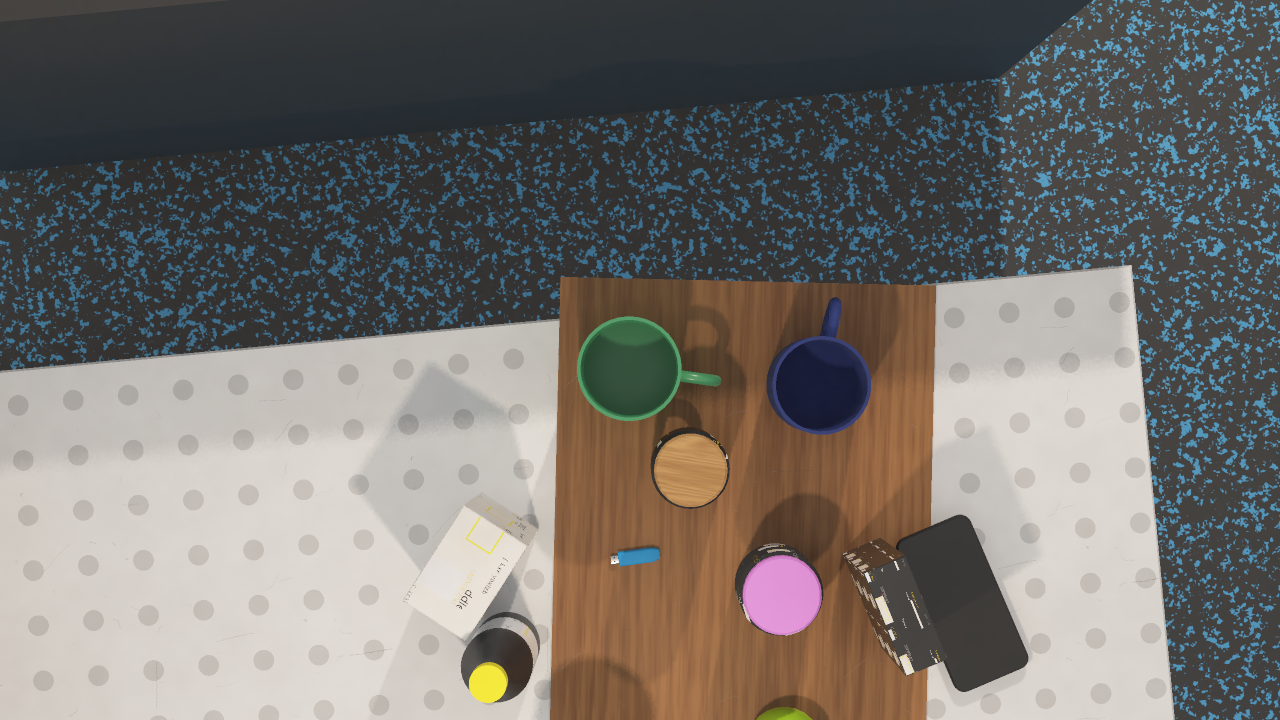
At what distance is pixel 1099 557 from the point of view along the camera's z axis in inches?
72.56

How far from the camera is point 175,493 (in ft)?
6.05

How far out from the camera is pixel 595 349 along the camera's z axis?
1838mm

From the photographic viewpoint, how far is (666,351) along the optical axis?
6.030 ft

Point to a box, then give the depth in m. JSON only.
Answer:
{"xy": [470, 565], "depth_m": 1.664}

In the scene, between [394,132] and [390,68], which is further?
[394,132]

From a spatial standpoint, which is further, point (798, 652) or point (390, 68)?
point (390, 68)

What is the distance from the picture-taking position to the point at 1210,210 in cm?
246.2

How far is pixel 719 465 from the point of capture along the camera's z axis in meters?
1.73

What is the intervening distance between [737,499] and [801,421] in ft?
0.30

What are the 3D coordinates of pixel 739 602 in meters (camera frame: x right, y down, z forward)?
(0.087, 0.212, 1.768)

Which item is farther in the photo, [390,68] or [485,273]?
[485,273]

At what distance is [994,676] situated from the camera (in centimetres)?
183.2

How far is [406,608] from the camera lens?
184.4 cm

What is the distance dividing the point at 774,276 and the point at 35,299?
901 millimetres

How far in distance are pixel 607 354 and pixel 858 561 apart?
29.7 cm

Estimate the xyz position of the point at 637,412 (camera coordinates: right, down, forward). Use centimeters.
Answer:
(-0.2, 4.8, 183.8)

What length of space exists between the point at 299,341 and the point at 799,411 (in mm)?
843
